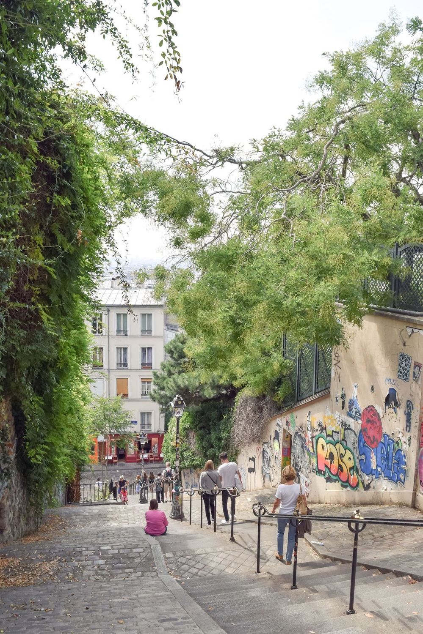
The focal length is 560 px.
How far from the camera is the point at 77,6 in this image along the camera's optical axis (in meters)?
5.84

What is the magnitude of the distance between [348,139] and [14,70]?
6943 mm

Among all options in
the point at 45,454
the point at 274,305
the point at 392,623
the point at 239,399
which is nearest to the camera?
the point at 392,623

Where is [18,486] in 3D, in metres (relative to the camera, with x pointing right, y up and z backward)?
(-3.20, -2.82, -9.26)

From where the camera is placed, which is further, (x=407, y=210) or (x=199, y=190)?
(x=199, y=190)

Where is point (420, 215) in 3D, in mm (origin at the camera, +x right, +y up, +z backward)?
(3479, 1687, -9273)

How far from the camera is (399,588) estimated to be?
5.09m

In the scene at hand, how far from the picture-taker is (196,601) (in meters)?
5.61

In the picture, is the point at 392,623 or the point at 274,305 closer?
the point at 392,623

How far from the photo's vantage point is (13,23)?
5172 mm

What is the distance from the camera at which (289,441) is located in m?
14.8

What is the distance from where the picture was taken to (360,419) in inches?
407

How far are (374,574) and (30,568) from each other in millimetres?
4209

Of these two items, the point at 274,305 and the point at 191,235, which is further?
the point at 191,235

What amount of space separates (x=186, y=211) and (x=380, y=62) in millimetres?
4896

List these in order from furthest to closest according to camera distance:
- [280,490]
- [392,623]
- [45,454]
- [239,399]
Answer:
[239,399] > [45,454] > [280,490] > [392,623]

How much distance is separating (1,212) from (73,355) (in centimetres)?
526

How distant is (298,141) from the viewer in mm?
11531

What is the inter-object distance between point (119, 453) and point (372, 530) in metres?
37.2

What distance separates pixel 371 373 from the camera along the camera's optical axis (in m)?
9.95

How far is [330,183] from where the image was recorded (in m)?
10.2

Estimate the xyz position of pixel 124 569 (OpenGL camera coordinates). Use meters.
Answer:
(-1.13, -3.29, -7.24)

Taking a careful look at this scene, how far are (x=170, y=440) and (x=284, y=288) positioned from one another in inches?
705
